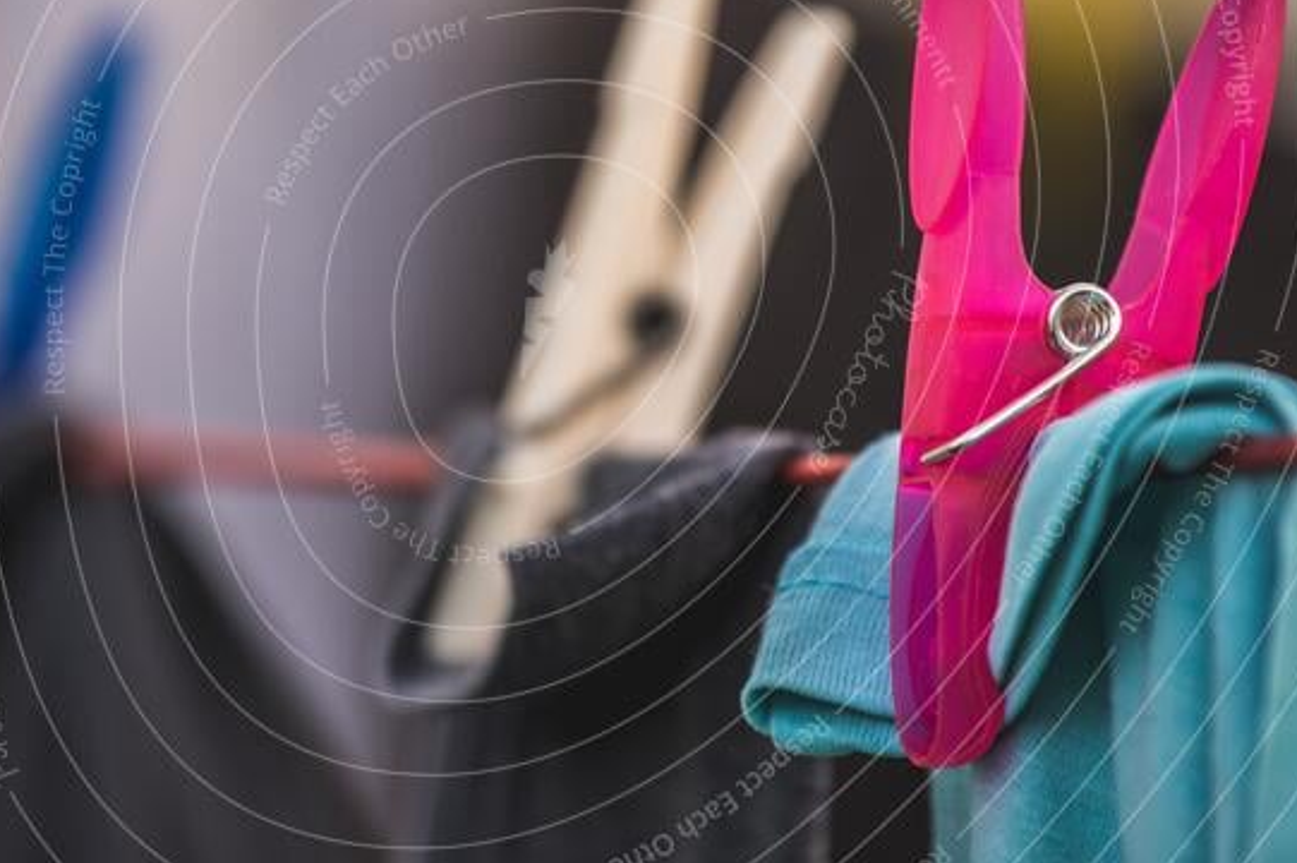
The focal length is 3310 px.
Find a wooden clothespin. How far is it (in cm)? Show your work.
Location: (641, 269)
Edges: (463, 662), (799, 10)
Apparent size = √((799 − 463)² + (662 − 10)²) = 733 px
Real size ≈ 7.5 cm
Distance from the camera = focal length × real size / apparent size = 3310 × 7.5 / 733 = 33.9 cm
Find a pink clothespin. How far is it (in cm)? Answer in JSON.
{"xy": [1015, 315], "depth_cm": 29.0}
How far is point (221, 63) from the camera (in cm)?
33.9
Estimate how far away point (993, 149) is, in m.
0.285
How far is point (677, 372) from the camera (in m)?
0.336
